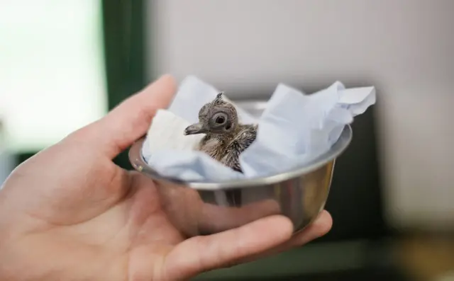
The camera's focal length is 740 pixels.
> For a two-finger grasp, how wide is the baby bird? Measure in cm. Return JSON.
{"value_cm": 3.7}
